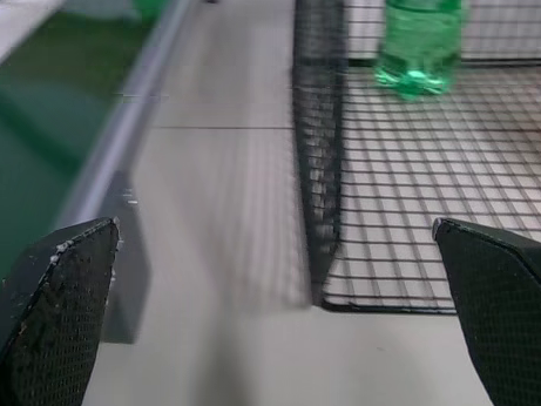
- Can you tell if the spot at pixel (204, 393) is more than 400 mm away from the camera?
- no
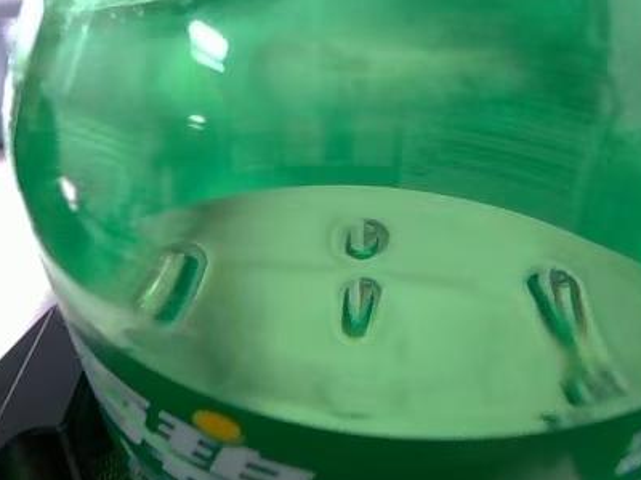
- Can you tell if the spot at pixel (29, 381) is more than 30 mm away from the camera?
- yes
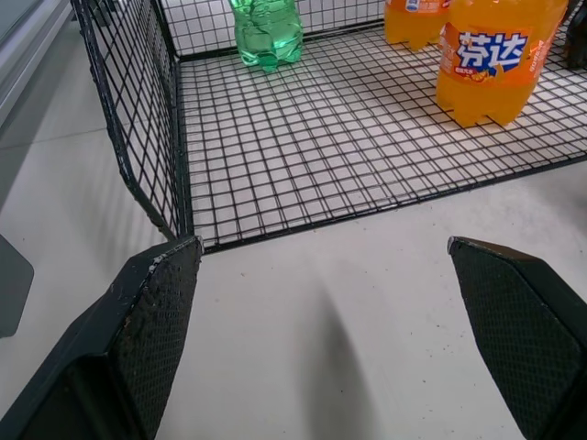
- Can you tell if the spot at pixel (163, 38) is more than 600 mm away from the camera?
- no
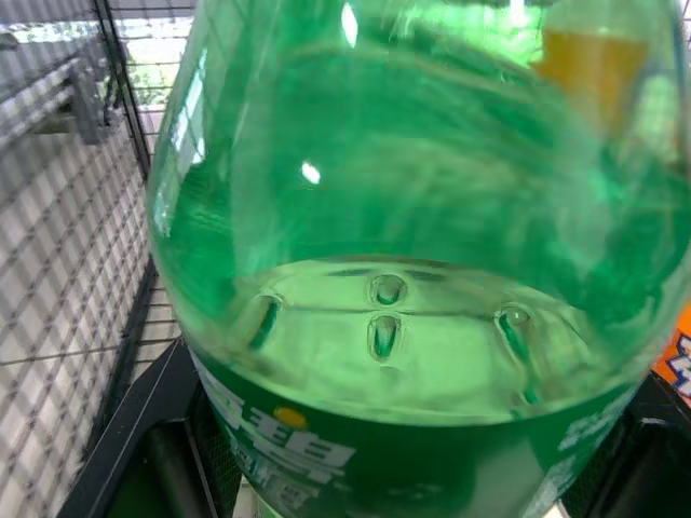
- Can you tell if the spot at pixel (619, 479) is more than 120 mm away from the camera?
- no
